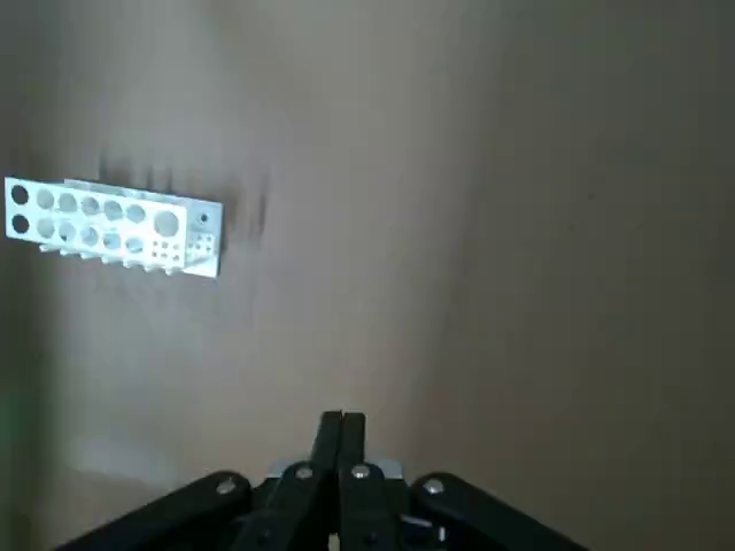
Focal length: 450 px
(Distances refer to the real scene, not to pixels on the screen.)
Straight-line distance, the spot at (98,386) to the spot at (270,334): 28.3 cm.
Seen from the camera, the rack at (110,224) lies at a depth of 50.1 cm.
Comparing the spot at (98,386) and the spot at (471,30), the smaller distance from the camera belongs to the spot at (471,30).
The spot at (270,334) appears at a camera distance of 60.5 cm.
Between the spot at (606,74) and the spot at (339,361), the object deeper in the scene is the spot at (339,361).
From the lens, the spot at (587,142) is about 51.2 cm away.
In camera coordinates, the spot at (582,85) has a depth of 50.1 cm.
